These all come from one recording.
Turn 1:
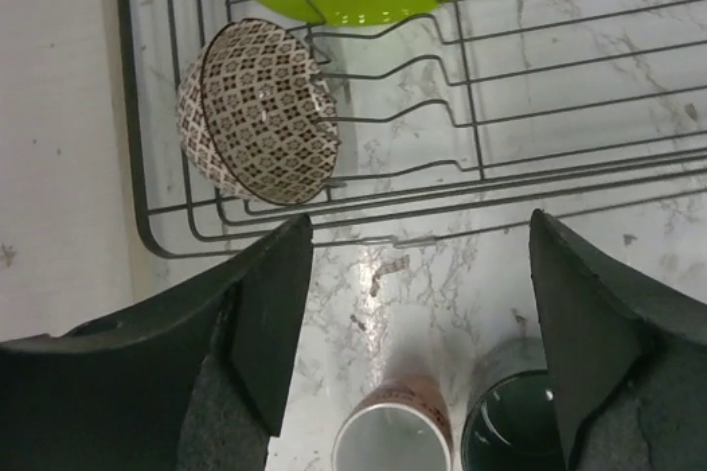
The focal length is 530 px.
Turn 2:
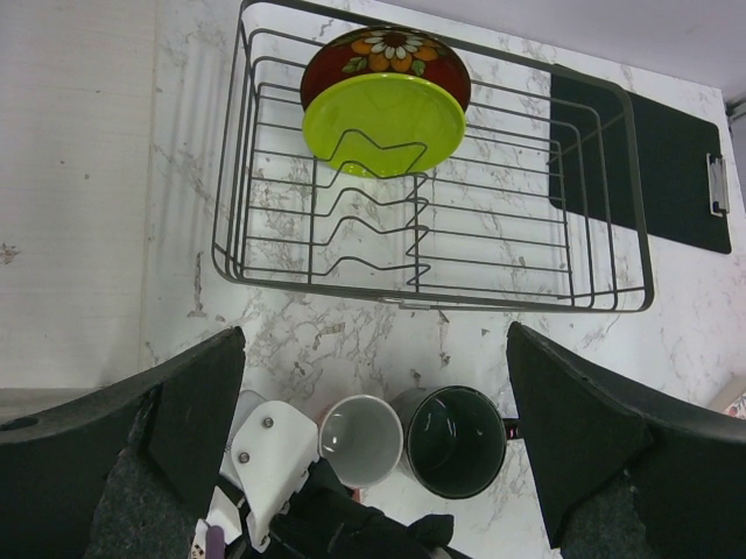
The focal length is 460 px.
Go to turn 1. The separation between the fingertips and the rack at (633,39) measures 29.6 cm.
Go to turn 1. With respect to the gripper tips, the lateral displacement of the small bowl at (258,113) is 11.0 cm to the left.
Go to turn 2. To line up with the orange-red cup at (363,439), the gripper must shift left.
